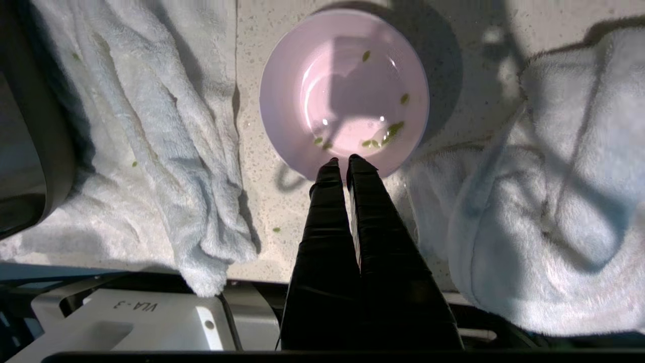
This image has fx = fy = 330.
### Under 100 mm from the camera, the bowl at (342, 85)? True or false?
False

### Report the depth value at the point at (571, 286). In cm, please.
20.9 cm

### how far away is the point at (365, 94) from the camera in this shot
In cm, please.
25.7 cm

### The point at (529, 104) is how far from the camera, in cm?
21.9 cm

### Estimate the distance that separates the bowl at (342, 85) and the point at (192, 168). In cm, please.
15.1 cm

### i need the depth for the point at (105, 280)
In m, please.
0.460 m

